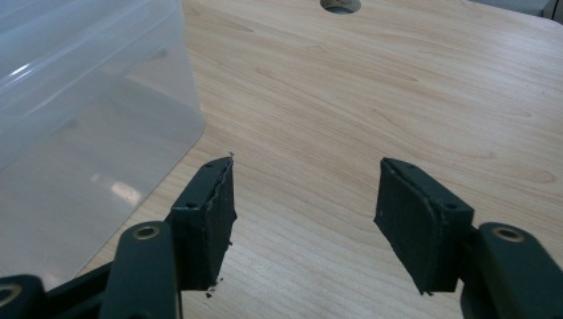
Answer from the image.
Q: Depth check: which is nearer the camera, the point at <81, 99> or the point at <300, 208>?
A: It looks like the point at <81, 99> is nearer.
Q: what is distance of the point at <174, 214> to the camera
(in millimetres)
A: 70 mm, roughly.
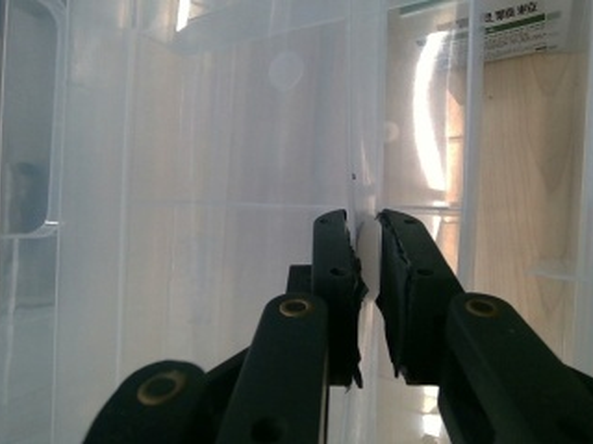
Q: what is distance of the point at <567, 124> to the camera
(in millimetres)
A: 219 mm, roughly.
